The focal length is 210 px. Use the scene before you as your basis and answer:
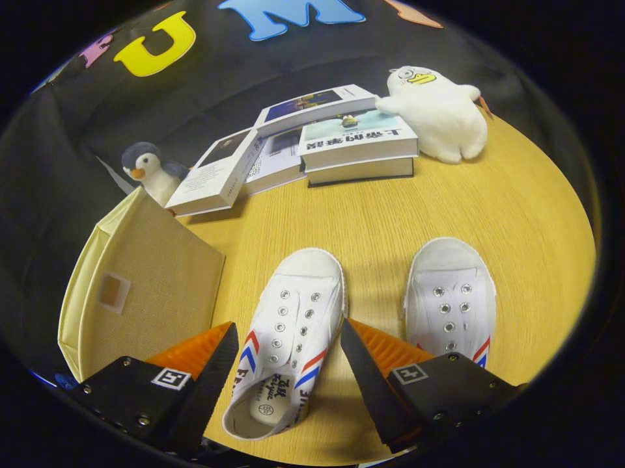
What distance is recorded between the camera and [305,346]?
144mm

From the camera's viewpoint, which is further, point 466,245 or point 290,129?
point 290,129

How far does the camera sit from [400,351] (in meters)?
0.09

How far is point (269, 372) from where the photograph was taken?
141 mm

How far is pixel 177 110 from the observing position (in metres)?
0.52

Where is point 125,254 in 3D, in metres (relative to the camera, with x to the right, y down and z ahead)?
(-0.177, 0.021, 0.145)

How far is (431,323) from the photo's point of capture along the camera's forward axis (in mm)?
127

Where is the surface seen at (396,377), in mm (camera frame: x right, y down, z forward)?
(36, 65, 62)

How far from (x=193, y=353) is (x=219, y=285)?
205mm

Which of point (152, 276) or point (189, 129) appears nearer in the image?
point (152, 276)

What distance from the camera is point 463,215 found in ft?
0.69

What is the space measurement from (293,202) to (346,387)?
28.8 cm

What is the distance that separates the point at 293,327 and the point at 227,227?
0.817 feet

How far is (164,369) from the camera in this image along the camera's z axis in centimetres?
5.6

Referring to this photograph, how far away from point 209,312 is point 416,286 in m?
0.25

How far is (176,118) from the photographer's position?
54.1 centimetres

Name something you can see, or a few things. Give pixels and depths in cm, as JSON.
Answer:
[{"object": "small penguin toy", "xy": [149, 170], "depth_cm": 34.7}, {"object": "white canvas shoe", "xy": [288, 325], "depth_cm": 16.1}, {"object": "white plush duck", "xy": [437, 114], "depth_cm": 20.7}, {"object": "beige fabric storage box", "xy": [144, 292], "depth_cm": 15.7}, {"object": "wooden table", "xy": [385, 221], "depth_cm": 24.6}]

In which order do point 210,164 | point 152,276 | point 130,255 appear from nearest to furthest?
point 130,255 < point 152,276 < point 210,164
